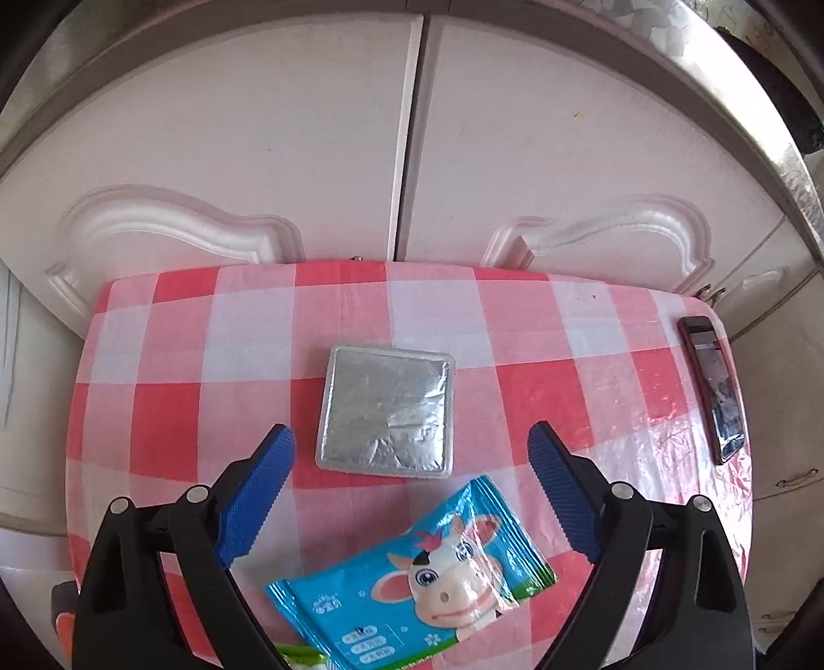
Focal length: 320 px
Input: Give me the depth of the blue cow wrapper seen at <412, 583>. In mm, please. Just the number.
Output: 106
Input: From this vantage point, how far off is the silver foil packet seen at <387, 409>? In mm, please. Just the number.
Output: 148
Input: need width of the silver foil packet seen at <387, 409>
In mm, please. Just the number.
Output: 64
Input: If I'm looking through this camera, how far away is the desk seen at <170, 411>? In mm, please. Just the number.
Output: 139
